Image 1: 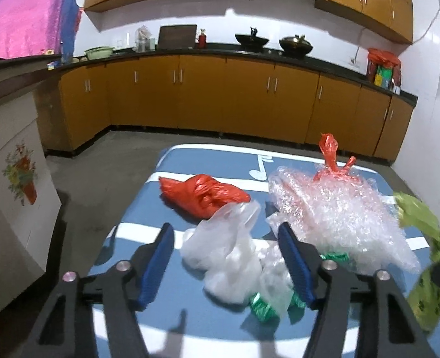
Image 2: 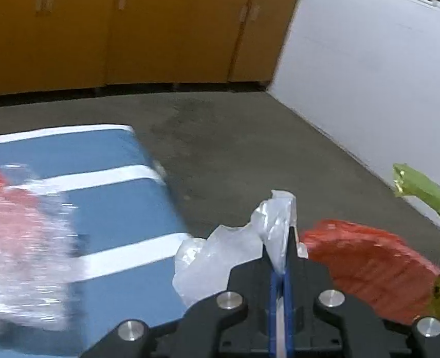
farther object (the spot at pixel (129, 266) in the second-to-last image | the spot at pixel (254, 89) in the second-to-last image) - the spot at pixel (254, 89) in the second-to-last image
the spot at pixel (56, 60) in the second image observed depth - 1.36 metres
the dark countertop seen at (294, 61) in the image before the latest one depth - 1.24 metres
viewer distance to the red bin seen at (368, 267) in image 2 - 0.41 metres
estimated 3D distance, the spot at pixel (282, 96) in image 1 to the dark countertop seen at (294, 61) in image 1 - 0.31 metres
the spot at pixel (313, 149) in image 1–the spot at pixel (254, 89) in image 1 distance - 0.77 metres
